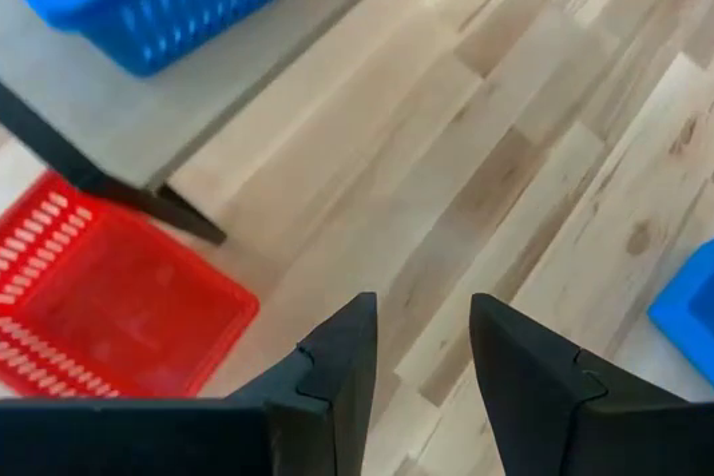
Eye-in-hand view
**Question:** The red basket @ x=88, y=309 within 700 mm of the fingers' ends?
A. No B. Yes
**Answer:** B

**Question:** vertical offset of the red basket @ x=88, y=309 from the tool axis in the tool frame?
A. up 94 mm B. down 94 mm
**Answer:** B

